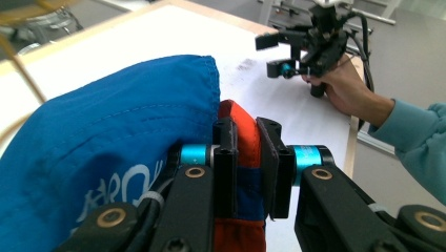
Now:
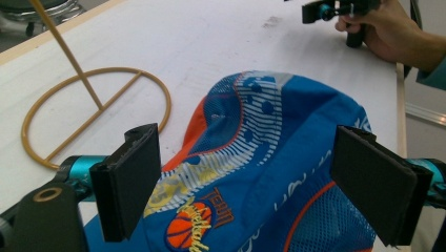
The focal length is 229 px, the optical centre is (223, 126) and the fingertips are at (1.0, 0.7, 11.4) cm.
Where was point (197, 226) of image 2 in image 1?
out of view
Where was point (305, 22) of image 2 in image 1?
[269, 76]
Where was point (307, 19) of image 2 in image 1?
[271, 74]
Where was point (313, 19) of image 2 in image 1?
[277, 74]
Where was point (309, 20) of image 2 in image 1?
[273, 75]
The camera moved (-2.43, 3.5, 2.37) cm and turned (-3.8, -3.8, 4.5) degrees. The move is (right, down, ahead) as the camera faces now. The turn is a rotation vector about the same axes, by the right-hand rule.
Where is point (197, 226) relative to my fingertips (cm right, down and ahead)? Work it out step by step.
Same point in image 1: out of view, so can't triangulate
Depth ≈ 16.5 cm
Right of the camera = (x - centre x) × depth / focal length = (197 - 223) × 16.5 / 229 = -1.9 cm
Down from the camera = (y - centre y) × depth / focal length = (226 - 126) × 16.5 / 229 = 7.2 cm
From the fingertips = (right, down, depth) - fingertips = (-1.9, 7.2, 16.5) - (1.0, 0.7, 11.4) = (-2.9, 6.5, 5.1) cm
If I closed now, would that point be between the fingertips? no
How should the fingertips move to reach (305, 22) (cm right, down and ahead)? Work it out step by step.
Same point in image 1: (269, 76)
Lens distortion: small
With the camera's turn undone = (269, 76) rotated by (3.8, 3.8, -4.5) degrees = (281, 55)
Parallax in y = 55 - 22 = 33 px
Pixels from centre = 55 - 126 = -71 px
Depth = (focal length × move down - pixels from centre × move ahead) / parallax = (229 × 3.5 - (-71) × 2.37) / 33 = (801.5 - (-168.27)) / 33 = 969.77 / 33 = 29.4 cm
Right of the camera ≈ 10.7 cm
Down from the camera ≈ -13.4 cm
From the fingertips = (right, down, depth) - fingertips = (10.7, -13.4, 29.4) - (1.0, 0.7, 11.4) = (9.7, -14.1, 18.0) cm
If I closed now, would that point be between the fingertips? no
